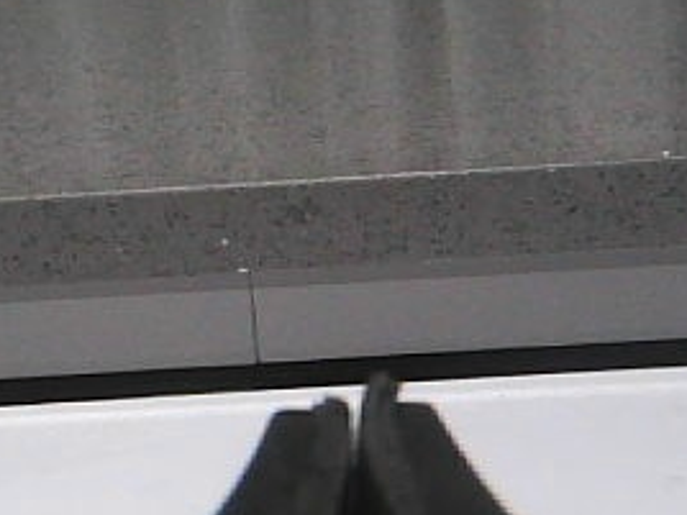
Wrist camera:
measured depth of point (467, 342) = 0.546 m
point (496, 390) depth estimate = 0.535 m
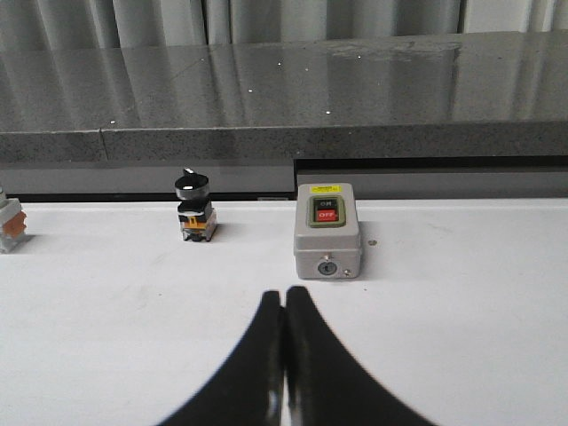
measured depth of point (484, 241) = 0.433 m
point (90, 320) depth estimate = 0.366 m
